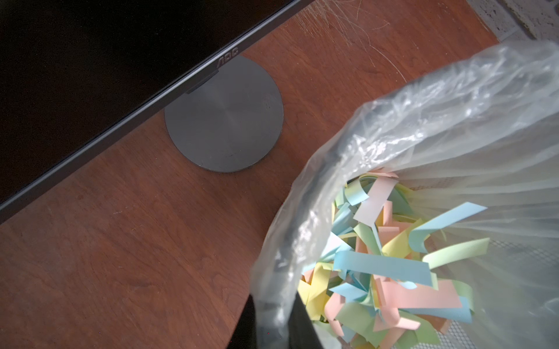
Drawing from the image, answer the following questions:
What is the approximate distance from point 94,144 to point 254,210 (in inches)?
8.54

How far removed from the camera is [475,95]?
0.088 metres

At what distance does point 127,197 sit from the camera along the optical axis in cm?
30.0

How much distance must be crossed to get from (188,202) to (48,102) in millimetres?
208

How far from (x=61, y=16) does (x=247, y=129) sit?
9.19 inches

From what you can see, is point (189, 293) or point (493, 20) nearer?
point (189, 293)

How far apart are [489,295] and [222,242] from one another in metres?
0.301

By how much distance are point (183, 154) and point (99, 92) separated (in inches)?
7.46

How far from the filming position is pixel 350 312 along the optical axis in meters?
0.200

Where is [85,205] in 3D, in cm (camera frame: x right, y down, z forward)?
(-28.7, 4.1, 29.2)

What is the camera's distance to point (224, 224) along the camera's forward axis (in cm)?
31.2

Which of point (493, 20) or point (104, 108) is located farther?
point (493, 20)

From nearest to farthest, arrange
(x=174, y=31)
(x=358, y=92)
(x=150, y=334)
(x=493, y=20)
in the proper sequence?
(x=174, y=31)
(x=150, y=334)
(x=358, y=92)
(x=493, y=20)

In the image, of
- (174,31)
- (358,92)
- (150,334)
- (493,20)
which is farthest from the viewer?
(493,20)

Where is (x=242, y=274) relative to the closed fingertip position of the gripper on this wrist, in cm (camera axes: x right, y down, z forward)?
(-5.4, 9.3, 21.3)

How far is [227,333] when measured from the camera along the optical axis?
297mm

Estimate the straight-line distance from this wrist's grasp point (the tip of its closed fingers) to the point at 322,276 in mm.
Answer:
117

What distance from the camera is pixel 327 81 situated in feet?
1.164

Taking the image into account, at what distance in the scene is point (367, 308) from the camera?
0.647 feet

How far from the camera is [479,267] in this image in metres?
0.169

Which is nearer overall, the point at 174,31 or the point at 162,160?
the point at 174,31

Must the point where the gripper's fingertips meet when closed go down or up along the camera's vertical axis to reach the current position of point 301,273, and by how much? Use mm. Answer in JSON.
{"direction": "up", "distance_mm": 19}

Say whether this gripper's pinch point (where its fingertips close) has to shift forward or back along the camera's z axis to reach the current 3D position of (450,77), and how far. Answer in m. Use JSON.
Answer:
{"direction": "back", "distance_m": 0.017}

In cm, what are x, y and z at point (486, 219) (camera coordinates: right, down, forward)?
(17.0, 3.2, 15.7)

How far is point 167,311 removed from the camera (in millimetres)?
290

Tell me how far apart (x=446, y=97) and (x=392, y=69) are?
35.9cm

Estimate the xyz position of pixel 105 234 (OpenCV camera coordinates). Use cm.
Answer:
(-25.6, 8.1, 29.1)
